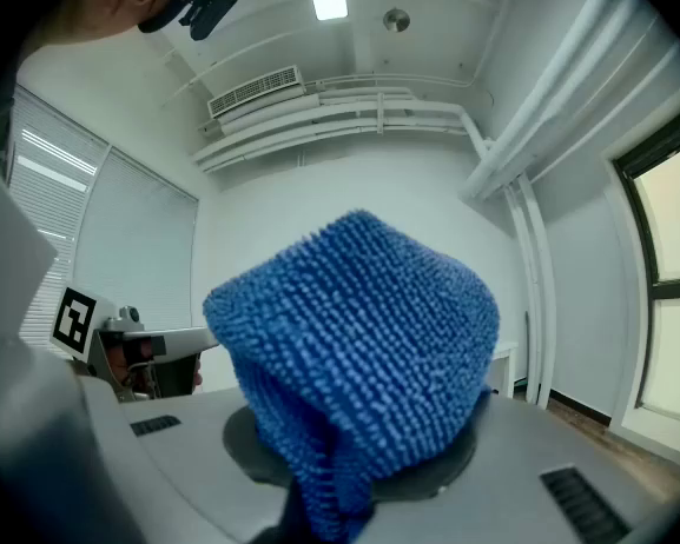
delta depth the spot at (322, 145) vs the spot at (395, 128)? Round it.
Depth difference is 0.4 m.

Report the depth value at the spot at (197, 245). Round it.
The camera is 1.6 m from the spot at (197, 245).

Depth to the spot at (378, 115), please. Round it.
1.3 m from the camera.

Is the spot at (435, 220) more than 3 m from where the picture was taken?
no

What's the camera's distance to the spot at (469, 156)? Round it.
1.5 m.

